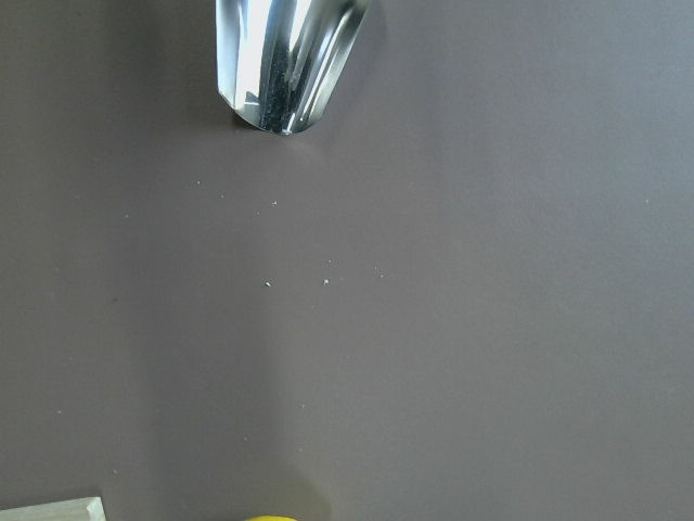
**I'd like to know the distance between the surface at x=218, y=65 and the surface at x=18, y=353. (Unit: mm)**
Estimated: 241 millimetres.

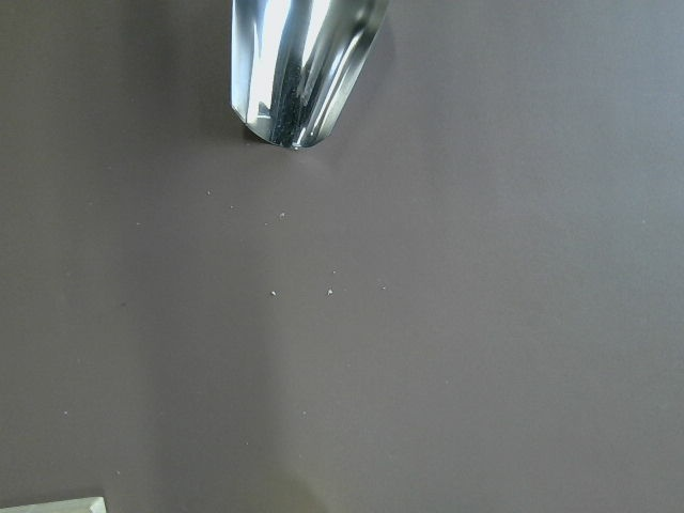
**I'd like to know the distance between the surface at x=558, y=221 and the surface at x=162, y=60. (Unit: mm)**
Estimated: 296 millimetres.

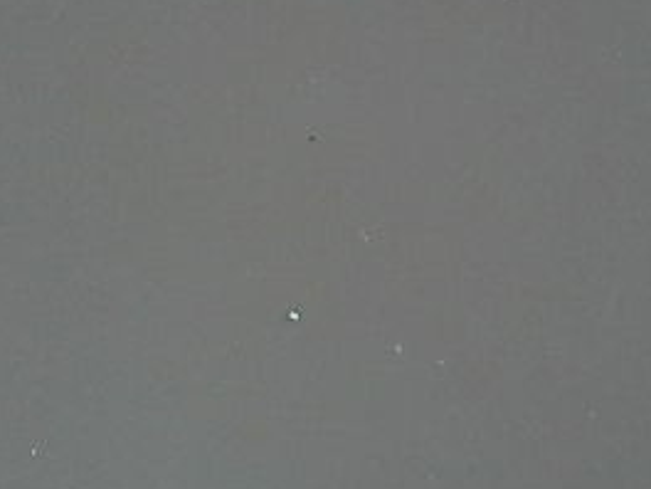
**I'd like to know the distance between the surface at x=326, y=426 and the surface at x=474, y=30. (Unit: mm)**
Estimated: 144 millimetres.

